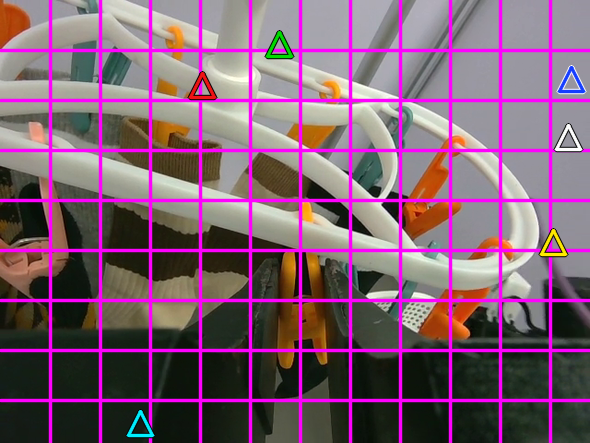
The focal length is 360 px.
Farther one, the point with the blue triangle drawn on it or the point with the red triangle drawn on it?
point with the blue triangle drawn on it
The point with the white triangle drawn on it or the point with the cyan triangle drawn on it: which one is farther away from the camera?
point with the white triangle drawn on it
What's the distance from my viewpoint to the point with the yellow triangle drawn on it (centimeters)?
60
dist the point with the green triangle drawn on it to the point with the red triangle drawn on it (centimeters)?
47
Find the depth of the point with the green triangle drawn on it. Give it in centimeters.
55
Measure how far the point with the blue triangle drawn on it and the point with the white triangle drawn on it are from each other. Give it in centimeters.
9
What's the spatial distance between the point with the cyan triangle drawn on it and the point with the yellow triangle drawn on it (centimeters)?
72
